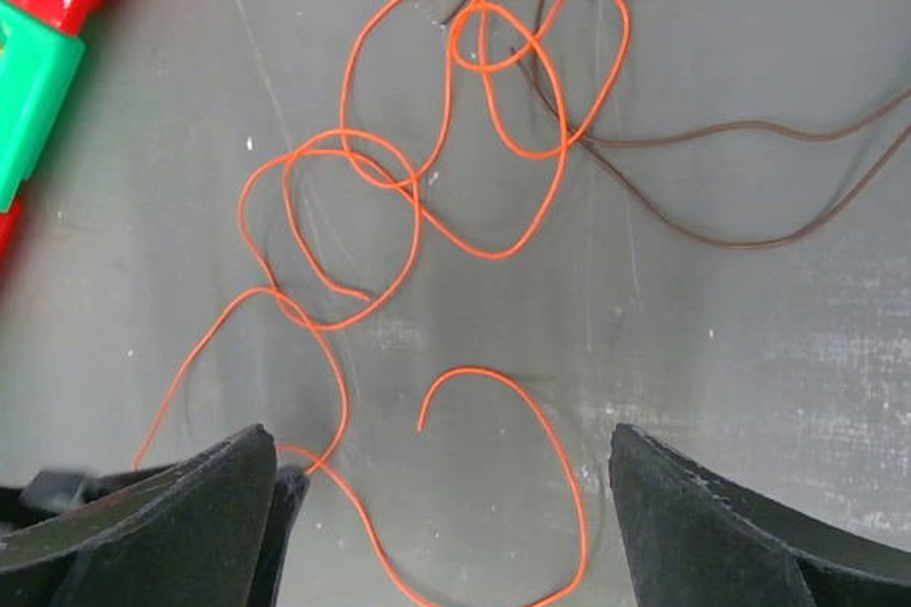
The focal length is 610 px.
To line up with the green plastic bin at (0, 142), the gripper must shift left.
The green plastic bin at (0, 142) appears at a camera distance of 35.0 centimetres.
